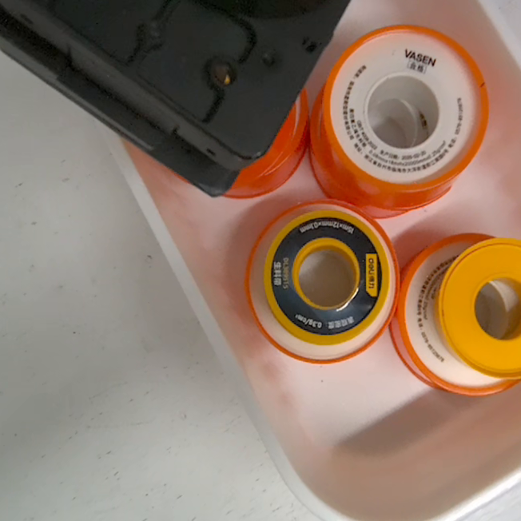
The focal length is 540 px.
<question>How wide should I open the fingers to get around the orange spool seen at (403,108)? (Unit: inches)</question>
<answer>about 2.7 in</answer>
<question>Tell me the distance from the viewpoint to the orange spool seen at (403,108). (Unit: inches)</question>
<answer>about 9.7 in</answer>
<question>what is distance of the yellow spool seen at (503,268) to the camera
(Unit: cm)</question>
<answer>about 23.1 cm</answer>
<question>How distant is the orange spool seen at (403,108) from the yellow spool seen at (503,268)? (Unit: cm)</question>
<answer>about 8.1 cm</answer>
